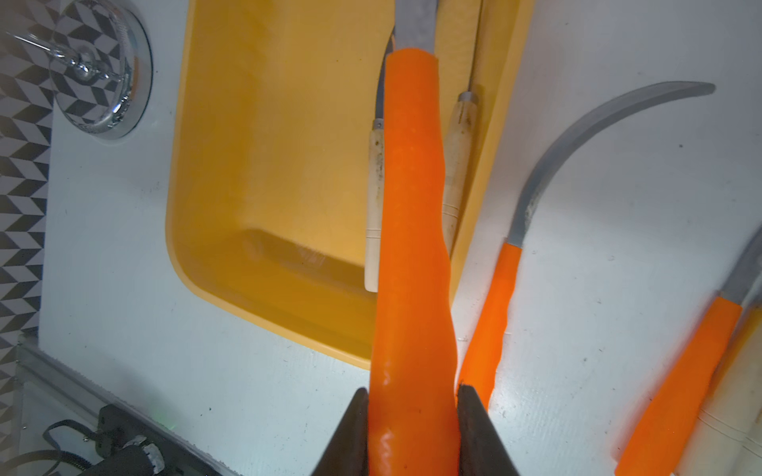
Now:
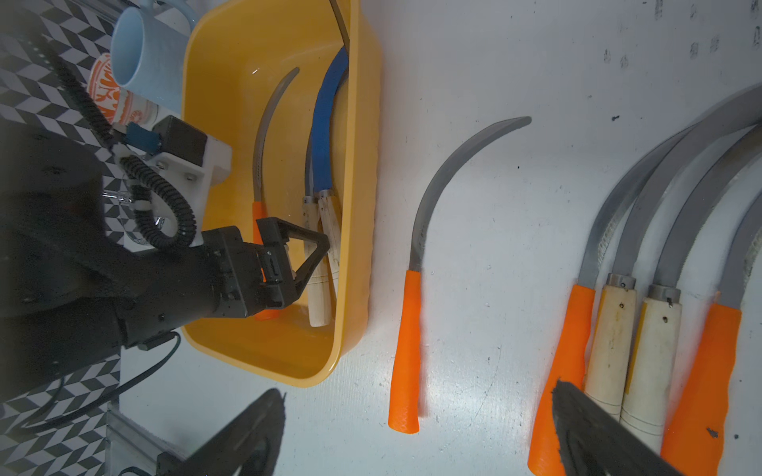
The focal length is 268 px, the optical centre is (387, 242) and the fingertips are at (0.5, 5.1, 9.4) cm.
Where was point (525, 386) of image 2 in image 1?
[622, 394]
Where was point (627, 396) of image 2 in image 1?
[756, 424]
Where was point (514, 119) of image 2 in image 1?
[692, 82]
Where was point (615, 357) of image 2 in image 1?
[761, 384]
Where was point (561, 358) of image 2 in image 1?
[683, 374]
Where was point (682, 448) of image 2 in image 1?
out of view
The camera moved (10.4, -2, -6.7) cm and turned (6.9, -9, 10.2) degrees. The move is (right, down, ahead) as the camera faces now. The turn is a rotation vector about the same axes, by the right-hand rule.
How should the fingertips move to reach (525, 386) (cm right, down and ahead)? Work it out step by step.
Match in image 1: (622, 394)
Lens distortion: small
Corrected for the turn = (622, 394) rotated by (-6.9, 9, -10.2) degrees = (770, 413)
Parallax in x = 770 - 525 = 245 px
Pixels from centre = 770 - 387 = 383 px
Depth = (focal length * move right - pixels from centre * move ahead) / parallax = (268 * 10.4 - 383 * (-6.7)) / 245 = (2787.2 - (-2566.1)) / 245 = 5353.3 / 245 = 21.9 cm
Right of the camera ~ 11.3 cm
Down from the camera ~ 11.0 cm
From the fingertips = (right, down, depth) - fingertips = (11.3, 11.0, 21.9) - (0.5, 5.1, 9.4) = (10.8, 5.9, 12.5) cm
Between the fingers? no
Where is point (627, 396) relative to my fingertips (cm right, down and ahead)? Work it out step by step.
Match in image 1: (756, 424)
Lens distortion: small
Corrected for the turn = (756, 424) rotated by (-6.9, 9, -10.2) degrees = (1014, 441)
Parallax in x = 1014 - 627 = 387 px
Pixels from centre = 1014 - 387 = 627 px
Depth = (focal length * move right - pixels from centre * move ahead) / parallax = (268 * 10.4 - 627 * (-6.7)) / 387 = (2787.2 - (-4200.9)) / 387 = 6988.1 / 387 = 18.1 cm
Right of the camera ~ 16.3 cm
Down from the camera ~ 9.7 cm
From the fingertips = (right, down, depth) - fingertips = (16.3, 9.7, 18.1) - (0.5, 5.1, 9.4) = (15.8, 4.6, 8.7) cm
Between the fingers? no
